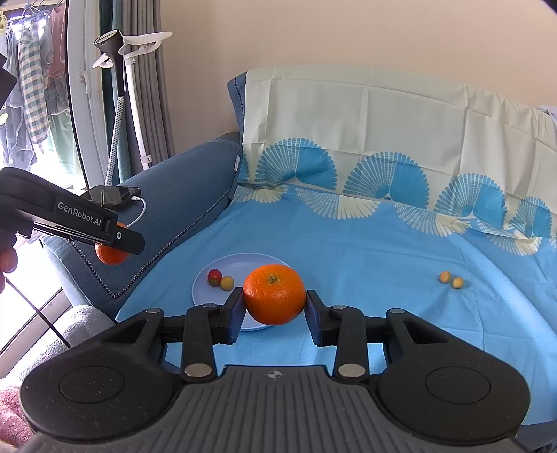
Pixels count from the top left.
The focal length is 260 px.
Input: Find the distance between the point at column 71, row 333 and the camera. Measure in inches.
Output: roughly 10.6 in
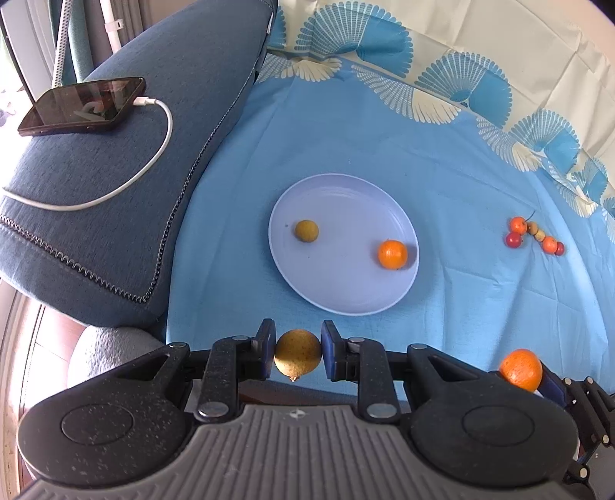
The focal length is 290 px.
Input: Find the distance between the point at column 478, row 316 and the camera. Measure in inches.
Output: roughly 13.4 in
